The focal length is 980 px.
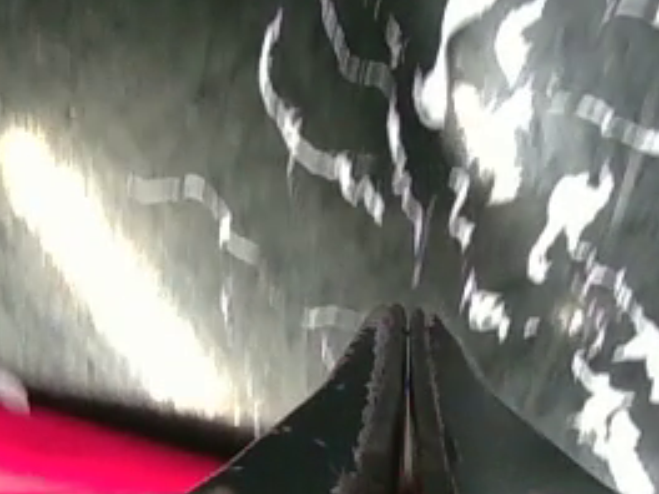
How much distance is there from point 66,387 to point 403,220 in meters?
0.073

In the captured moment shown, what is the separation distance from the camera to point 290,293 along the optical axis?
18.8 cm

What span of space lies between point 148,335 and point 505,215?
0.235 feet

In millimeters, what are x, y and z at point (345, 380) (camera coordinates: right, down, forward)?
(2, 15, 114)

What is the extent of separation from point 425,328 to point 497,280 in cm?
5.4

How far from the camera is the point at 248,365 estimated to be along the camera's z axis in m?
0.194

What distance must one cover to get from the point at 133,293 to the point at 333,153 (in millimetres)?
46

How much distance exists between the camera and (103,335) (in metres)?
0.191

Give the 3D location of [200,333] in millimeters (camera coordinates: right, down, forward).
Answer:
(-24, 16, 191)

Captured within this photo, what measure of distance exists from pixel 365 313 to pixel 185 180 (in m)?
0.042

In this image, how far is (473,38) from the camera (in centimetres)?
16.9

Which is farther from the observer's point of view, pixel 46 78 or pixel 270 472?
pixel 46 78

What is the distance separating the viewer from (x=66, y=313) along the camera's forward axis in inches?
7.46

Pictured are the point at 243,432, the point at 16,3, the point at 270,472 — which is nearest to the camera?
the point at 270,472

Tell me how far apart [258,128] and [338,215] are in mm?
22

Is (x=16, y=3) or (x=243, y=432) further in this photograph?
(x=243, y=432)

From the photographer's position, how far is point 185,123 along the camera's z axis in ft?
0.574

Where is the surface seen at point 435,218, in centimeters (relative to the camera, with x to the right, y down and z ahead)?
(2.0, -0.5, 18.2)

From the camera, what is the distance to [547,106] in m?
0.173

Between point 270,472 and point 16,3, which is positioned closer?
point 270,472

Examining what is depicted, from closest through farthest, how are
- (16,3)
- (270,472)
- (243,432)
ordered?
(270,472) → (16,3) → (243,432)

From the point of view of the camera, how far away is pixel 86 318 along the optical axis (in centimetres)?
19.0

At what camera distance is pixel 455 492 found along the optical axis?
0.081m
